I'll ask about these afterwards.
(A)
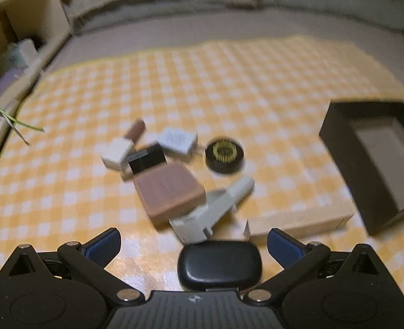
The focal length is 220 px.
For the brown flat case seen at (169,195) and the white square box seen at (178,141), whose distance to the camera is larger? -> the white square box
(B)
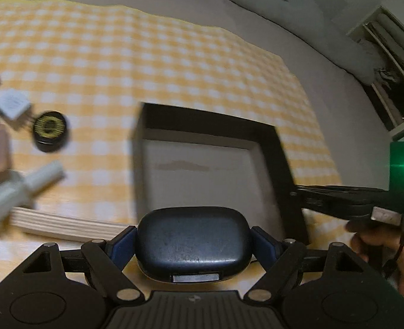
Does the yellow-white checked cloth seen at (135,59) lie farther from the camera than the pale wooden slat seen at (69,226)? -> yes
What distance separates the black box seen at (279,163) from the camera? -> about 29.2cm
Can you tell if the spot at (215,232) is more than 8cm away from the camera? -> yes
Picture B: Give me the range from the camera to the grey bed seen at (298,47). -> about 82.9cm
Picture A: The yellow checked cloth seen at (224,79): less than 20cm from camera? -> no
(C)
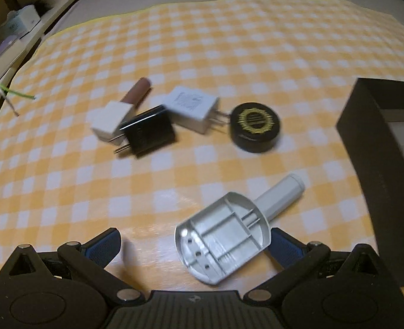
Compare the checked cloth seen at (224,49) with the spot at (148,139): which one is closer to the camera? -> the spot at (148,139)
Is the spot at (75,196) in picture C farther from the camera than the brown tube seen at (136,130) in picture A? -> no
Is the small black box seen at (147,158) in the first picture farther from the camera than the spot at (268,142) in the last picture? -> yes
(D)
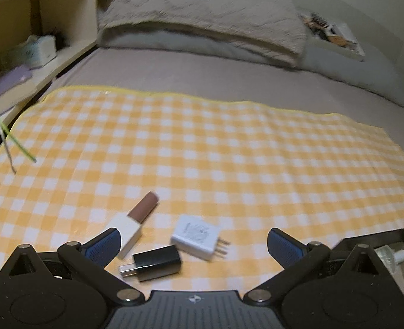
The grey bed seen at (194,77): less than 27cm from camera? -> no
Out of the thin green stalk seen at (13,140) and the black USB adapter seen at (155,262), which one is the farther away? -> the thin green stalk
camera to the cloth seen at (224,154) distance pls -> about 35.8cm
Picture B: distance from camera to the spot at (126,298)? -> about 5.5cm
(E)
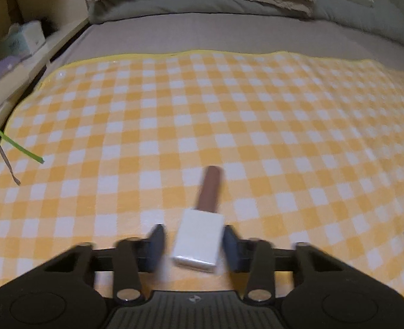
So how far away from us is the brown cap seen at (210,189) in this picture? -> about 18.3cm
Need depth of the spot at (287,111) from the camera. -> about 27.1cm
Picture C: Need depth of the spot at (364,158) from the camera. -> about 16.3cm
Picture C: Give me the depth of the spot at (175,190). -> about 18.2cm
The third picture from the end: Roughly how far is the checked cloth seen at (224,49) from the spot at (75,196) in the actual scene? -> about 26.4cm
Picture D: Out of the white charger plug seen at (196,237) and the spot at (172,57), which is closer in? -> the white charger plug seen at (196,237)
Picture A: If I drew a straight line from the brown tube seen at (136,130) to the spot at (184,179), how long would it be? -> about 12.1cm
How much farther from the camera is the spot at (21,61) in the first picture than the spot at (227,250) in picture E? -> 32.9cm
